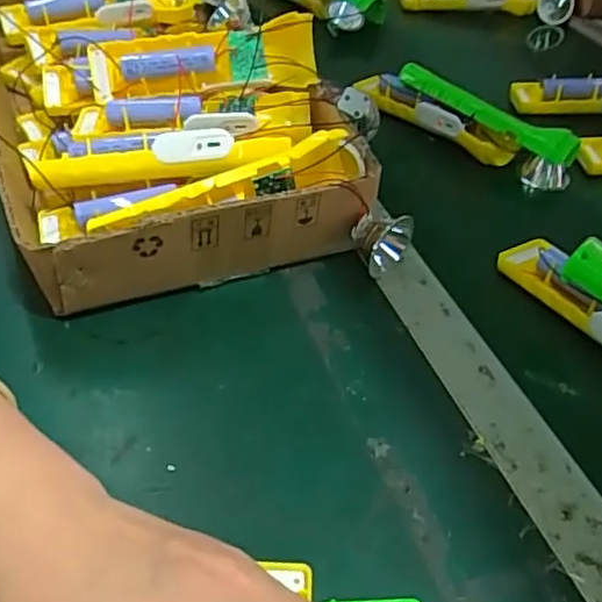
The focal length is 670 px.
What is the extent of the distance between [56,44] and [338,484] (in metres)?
0.444

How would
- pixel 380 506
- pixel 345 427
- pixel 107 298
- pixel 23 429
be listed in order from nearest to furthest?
pixel 23 429 → pixel 380 506 → pixel 345 427 → pixel 107 298

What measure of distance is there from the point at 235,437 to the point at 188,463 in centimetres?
2.7

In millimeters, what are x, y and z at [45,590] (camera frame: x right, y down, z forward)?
(-75, 85, 198)

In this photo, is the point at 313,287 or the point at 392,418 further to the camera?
the point at 313,287

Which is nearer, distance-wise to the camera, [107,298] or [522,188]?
[107,298]

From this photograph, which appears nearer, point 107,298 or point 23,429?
point 23,429

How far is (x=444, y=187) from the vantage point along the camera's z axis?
0.612 m

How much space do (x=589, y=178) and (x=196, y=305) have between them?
0.362 m

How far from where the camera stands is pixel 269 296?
423 mm

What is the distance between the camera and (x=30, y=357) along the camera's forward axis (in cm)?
37.7

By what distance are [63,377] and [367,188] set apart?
0.696 feet

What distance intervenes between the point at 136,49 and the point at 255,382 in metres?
0.261

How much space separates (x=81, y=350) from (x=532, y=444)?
0.833 feet

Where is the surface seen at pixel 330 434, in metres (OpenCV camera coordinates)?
(0.016, 0.070, 0.353)

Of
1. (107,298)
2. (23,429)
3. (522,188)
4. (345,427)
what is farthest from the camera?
(522,188)

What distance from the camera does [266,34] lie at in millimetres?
485

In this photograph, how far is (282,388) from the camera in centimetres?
37.2

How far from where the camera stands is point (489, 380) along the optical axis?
38.5cm

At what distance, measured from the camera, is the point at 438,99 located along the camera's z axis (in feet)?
1.877

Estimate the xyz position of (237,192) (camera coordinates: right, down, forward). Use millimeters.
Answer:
(-38, -65, 403)

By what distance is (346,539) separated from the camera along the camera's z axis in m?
0.310

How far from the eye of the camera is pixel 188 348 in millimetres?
392
